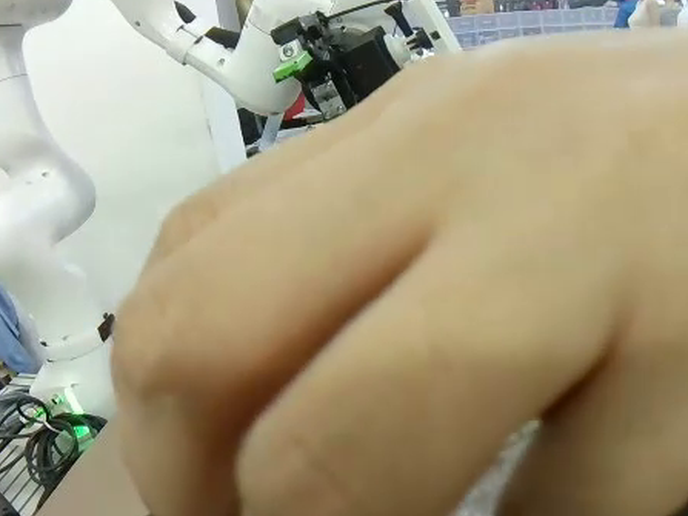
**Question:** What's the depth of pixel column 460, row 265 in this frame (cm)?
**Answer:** 6.8 centimetres.

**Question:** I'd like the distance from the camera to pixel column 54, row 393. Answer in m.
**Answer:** 0.758 metres.

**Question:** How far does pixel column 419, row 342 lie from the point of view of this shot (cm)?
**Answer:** 6.6 centimetres.

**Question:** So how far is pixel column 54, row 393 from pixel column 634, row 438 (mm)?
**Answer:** 860 millimetres.

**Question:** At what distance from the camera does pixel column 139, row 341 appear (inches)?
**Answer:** 2.7 inches.

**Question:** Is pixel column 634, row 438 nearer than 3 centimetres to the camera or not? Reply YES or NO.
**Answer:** NO.

